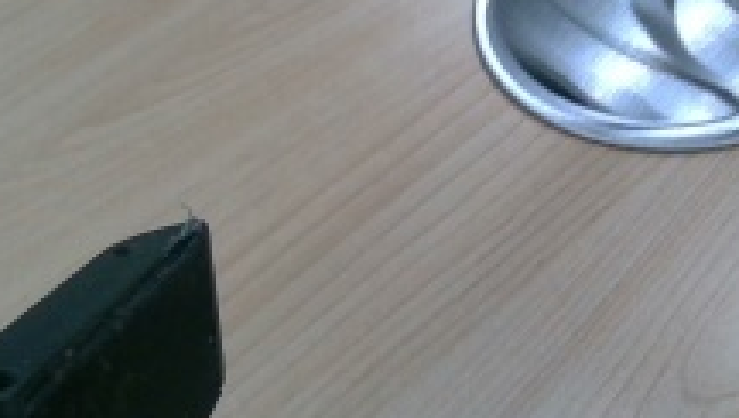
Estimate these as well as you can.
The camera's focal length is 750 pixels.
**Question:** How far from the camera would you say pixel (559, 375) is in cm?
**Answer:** I'd say 19.8 cm.

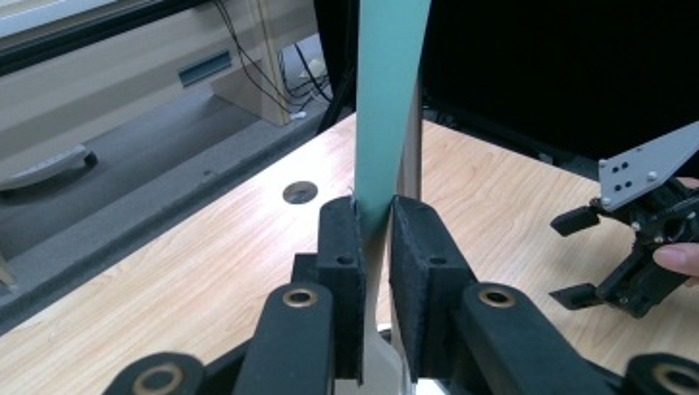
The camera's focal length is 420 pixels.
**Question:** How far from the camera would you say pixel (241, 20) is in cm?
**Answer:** I'd say 156.7 cm.

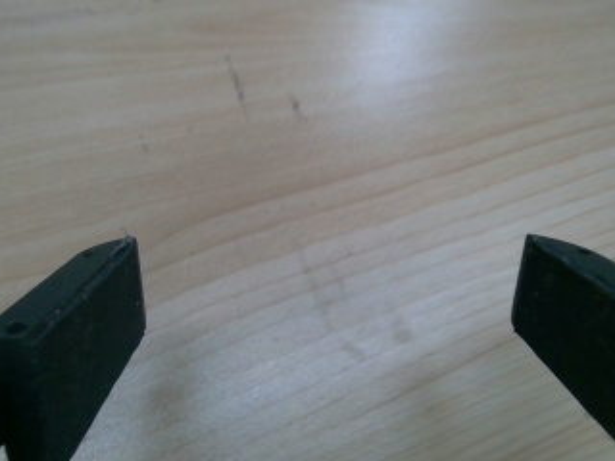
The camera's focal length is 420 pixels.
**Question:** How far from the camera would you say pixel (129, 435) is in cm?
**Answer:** I'd say 10.7 cm.

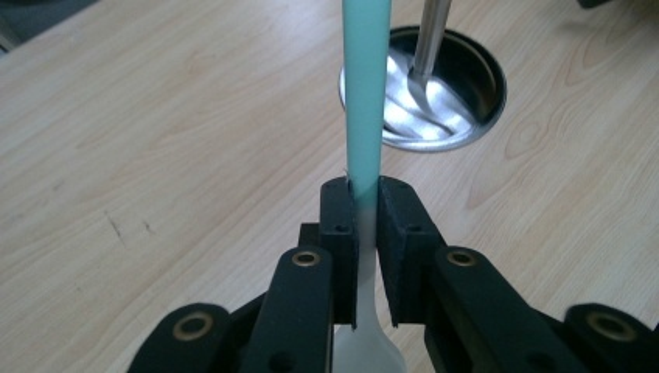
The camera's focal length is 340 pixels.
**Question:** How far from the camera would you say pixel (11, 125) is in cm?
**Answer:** I'd say 32.7 cm.

